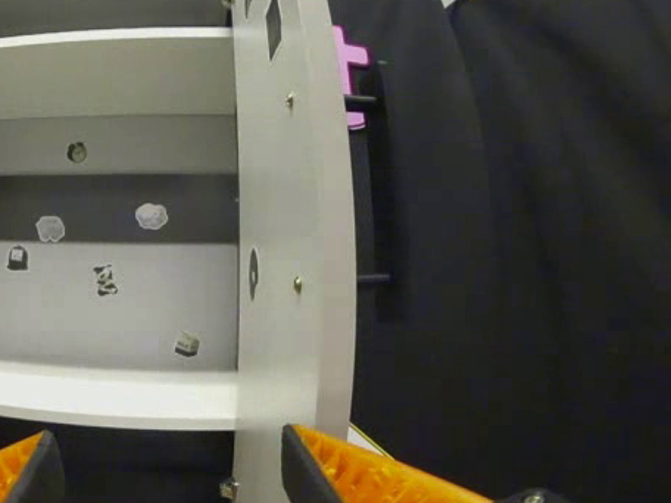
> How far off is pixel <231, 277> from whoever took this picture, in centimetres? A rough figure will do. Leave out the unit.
72
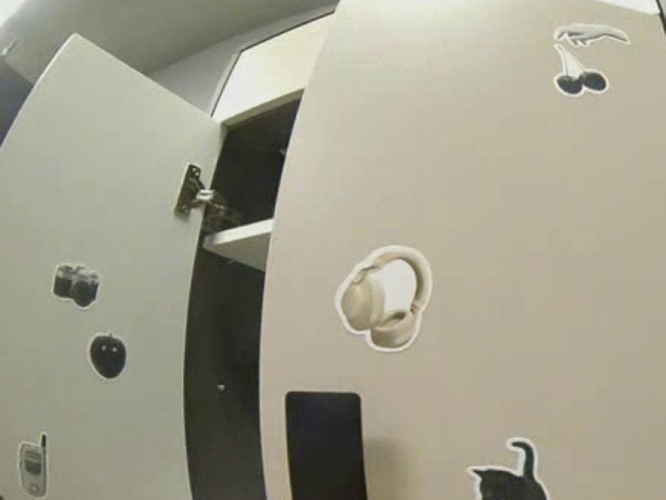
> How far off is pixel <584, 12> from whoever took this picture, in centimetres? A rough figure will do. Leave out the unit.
31
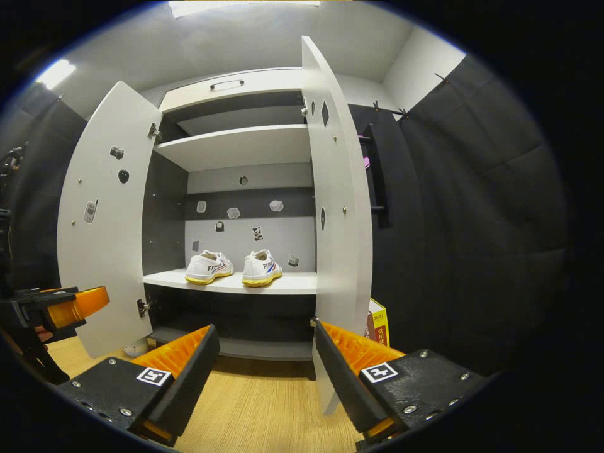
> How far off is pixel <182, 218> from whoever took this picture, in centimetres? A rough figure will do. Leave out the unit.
68
